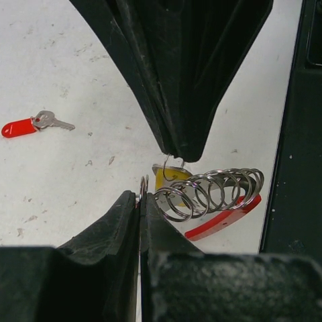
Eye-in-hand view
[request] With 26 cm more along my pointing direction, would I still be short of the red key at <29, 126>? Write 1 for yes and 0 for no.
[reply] 0
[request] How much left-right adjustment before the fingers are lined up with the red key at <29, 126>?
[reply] About 138 mm to the left, I think.
